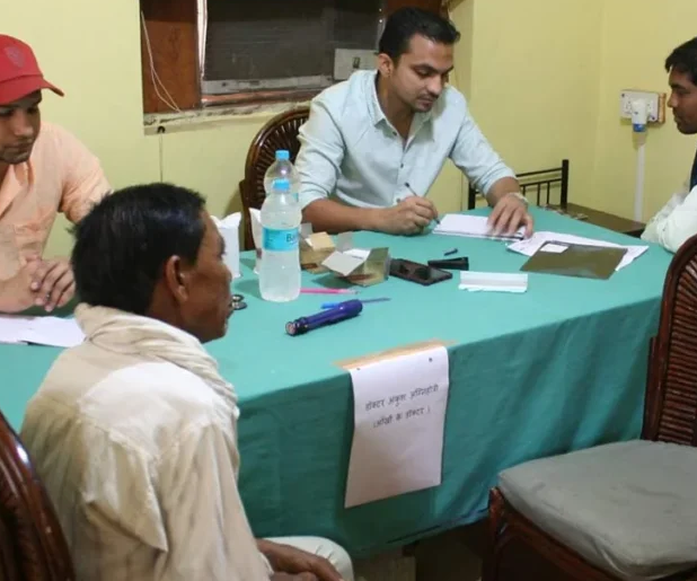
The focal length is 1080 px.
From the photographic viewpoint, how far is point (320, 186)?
9.31 ft

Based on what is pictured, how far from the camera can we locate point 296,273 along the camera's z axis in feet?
7.17

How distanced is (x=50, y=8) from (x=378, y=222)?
102 centimetres

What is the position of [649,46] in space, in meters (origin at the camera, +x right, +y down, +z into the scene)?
(1.02, -0.82, 3.66)

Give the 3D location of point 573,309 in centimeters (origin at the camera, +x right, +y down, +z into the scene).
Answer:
(44, 4, 212)

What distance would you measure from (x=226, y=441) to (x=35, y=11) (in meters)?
1.88

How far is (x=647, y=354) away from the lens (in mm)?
2244

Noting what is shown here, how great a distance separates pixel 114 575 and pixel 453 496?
926 mm

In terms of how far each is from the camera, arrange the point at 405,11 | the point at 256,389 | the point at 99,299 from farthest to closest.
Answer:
the point at 405,11
the point at 256,389
the point at 99,299

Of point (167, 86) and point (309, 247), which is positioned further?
point (167, 86)

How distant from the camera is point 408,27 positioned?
9.04 feet

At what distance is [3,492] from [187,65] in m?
2.27

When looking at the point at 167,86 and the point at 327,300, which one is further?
the point at 167,86

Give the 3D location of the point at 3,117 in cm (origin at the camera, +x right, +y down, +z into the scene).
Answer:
(-68, -34, 215)

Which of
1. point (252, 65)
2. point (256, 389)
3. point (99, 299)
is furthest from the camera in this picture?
point (252, 65)

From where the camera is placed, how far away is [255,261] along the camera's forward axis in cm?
240

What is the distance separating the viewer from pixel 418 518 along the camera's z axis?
199 cm

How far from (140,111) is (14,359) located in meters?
1.35

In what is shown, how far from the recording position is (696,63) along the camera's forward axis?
263cm

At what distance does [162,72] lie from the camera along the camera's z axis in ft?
10.4

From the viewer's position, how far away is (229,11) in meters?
3.28

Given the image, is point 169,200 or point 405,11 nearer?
point 169,200

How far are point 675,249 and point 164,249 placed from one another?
61.1 inches
